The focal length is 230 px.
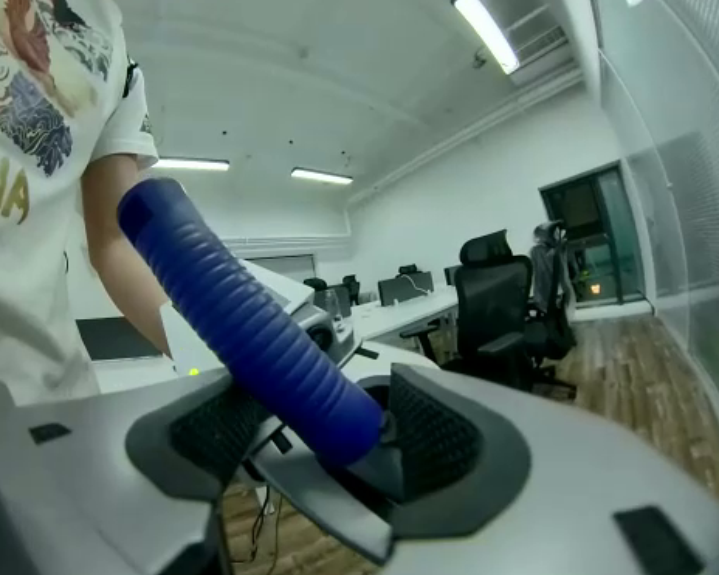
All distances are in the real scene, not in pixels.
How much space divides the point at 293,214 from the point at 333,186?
1.354m

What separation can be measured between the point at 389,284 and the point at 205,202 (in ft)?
11.680

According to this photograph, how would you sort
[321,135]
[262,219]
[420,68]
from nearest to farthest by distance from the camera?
[420,68] → [321,135] → [262,219]

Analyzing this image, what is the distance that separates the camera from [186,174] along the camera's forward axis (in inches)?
123.46

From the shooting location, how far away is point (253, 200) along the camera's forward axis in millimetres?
4036

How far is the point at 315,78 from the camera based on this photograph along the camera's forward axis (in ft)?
7.123

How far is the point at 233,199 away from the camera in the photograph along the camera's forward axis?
3.773m

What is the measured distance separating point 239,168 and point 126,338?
383.2 centimetres

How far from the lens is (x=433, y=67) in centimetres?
230.0

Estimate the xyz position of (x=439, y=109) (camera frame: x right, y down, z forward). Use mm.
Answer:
(1437, -2881, 3188)

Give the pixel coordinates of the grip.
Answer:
(239, 304)

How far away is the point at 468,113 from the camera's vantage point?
3.033 metres

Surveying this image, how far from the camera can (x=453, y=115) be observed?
10.553ft

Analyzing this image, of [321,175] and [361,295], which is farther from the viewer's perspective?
[361,295]

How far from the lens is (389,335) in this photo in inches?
55.06

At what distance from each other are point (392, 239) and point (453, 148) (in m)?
2.095

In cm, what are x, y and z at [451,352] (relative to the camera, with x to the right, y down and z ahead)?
(119.7, 85.2, 300.9)

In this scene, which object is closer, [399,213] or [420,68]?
[420,68]
